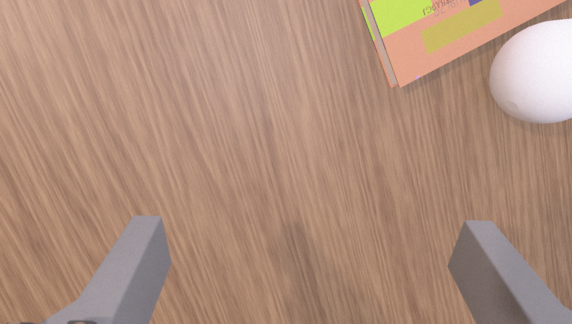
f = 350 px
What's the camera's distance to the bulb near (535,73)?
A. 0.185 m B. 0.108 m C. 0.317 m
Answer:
A
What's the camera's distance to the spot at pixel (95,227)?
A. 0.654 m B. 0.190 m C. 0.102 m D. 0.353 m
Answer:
B
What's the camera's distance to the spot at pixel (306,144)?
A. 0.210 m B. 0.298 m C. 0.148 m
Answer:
A
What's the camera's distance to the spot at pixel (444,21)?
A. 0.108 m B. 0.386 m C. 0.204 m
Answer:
C
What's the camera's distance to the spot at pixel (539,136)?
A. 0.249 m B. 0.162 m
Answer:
A
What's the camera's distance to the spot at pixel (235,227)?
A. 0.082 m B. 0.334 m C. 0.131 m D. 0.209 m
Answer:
D
